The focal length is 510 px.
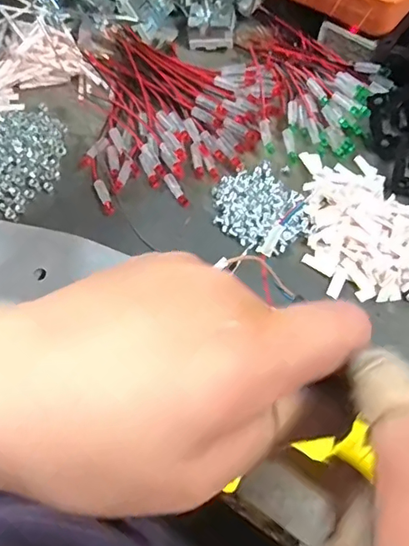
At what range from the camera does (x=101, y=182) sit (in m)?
0.349

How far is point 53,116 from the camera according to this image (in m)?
0.373

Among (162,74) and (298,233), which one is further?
(162,74)

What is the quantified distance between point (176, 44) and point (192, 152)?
117mm

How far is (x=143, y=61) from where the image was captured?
0.389m

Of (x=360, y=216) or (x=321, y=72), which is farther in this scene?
(x=321, y=72)

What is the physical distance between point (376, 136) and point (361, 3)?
0.327 feet

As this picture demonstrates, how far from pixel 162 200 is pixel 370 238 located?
14.1 cm

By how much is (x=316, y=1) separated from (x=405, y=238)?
0.675 ft

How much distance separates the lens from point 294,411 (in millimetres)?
159

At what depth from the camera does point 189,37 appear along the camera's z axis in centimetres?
41.1

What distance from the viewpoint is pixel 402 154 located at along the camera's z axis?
36.5 cm

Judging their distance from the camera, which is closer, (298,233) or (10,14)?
(298,233)

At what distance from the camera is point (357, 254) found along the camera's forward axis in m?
0.332

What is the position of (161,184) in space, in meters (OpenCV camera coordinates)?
(-0.030, -0.062, 0.353)

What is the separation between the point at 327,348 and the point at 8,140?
0.965 feet

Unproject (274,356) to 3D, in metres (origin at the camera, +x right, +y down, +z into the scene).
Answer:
(0.019, 0.023, 0.141)

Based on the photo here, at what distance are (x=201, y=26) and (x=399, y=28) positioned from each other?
6.09 inches

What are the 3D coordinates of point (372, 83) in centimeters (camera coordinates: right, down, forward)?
(13.1, -14.8, 39.1)

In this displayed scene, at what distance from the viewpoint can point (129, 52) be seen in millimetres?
383

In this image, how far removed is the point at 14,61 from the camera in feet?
1.257
